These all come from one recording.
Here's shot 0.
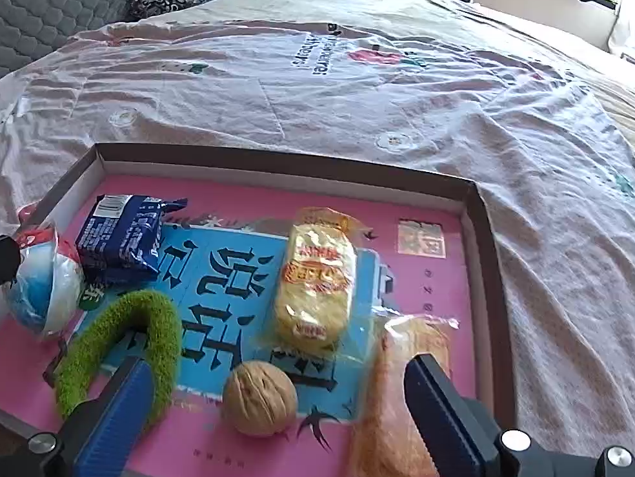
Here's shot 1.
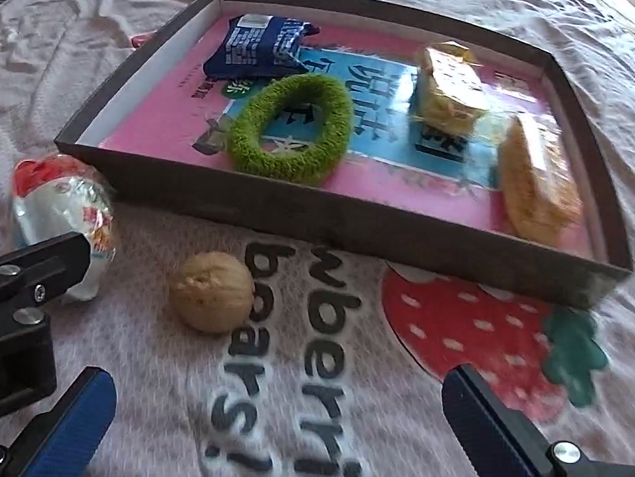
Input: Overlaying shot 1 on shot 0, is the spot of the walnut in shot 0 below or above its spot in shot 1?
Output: Below
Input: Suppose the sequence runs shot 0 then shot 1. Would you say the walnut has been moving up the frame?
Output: Yes
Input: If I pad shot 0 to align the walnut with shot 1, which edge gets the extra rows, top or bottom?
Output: Bottom
